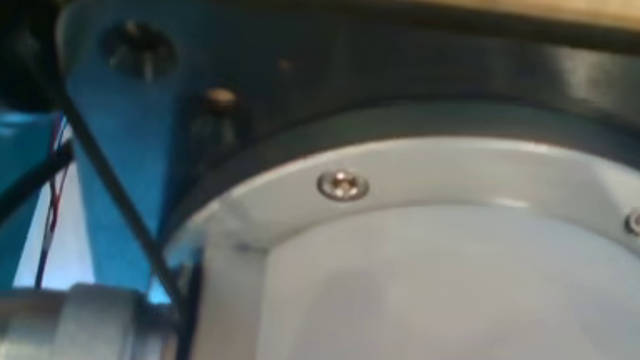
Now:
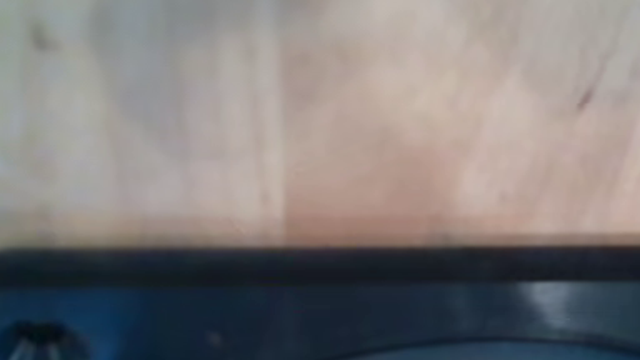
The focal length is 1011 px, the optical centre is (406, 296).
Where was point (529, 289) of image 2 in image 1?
[555, 53]
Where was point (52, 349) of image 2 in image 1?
[147, 56]
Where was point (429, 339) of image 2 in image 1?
[464, 94]
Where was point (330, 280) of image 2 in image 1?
[390, 21]
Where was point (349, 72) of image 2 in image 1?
out of view
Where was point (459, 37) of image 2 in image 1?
out of view
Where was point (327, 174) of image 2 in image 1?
out of view
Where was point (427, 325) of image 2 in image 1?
[464, 80]
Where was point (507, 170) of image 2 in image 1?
out of view
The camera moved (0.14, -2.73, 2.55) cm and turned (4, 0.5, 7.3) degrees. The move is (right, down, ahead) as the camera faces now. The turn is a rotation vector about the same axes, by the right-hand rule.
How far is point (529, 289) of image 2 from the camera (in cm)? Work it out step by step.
Match in image 1: (555, 53)
Lens distortion: small
Without the rotation = (555, 53) rotated by (-4, -0.5, -7.3) degrees = (517, 111)
Parallax in y = 111 - 289 = -178 px
Pixels from centre = 111 - 296 = -185 px
Depth = (focal length * move down - pixels from centre * move ahead) / parallax = (1011 * (-2.73) - (-185) * 2.55) / (-178) = (-2760.03 - (-471.75)) / (-178) = -2288.28 / (-178) = 12.9 cm
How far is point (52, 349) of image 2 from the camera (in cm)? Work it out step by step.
Match in image 1: (147, 56)
Lens distortion: small
Without the rotation = (147, 56) rotated by (-4, -0.5, -7.3) degrees = (117, 164)
Parallax in y = 164 - 349 = -185 px
Pixels from centre = 164 - 296 = -132 px
Depth = (focal length * move down - pixels from centre * move ahead) / parallax = (1011 * (-2.73) - (-132) * 2.55) / (-185) = (-2760.03 - (-336.6)) / (-185) = -2423.43 / (-185) = 13.1 cm
